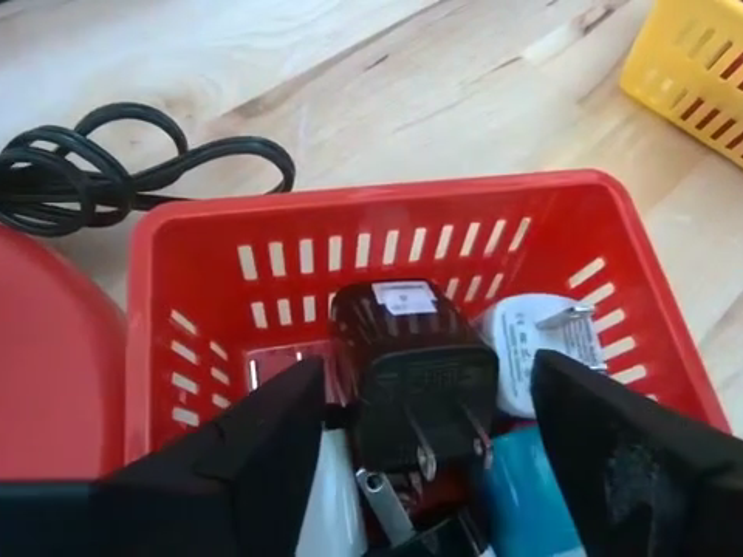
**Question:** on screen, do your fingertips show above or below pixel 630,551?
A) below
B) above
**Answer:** B)

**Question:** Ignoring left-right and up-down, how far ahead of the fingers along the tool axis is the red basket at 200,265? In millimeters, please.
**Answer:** 10 millimeters

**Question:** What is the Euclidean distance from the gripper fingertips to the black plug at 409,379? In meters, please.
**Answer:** 0.008 meters

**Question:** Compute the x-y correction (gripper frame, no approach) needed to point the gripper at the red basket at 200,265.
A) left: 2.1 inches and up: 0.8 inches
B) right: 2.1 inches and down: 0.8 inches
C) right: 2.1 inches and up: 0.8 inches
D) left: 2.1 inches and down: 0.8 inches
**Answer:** A)

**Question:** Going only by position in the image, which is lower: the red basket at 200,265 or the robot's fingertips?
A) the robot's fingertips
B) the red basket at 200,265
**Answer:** A)

